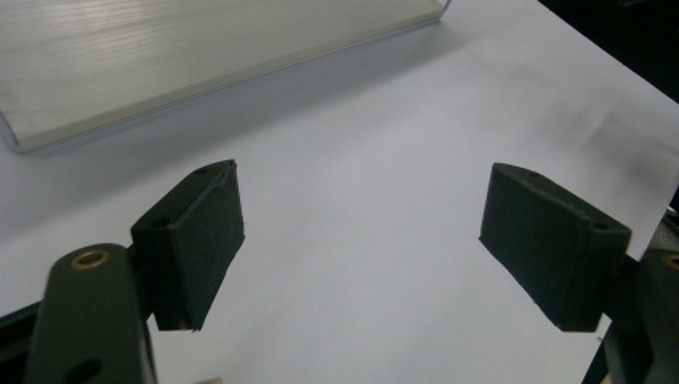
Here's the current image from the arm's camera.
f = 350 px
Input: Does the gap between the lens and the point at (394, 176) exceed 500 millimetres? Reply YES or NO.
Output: NO
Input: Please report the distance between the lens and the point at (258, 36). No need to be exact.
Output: 274 millimetres
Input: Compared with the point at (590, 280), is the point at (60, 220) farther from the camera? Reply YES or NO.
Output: YES
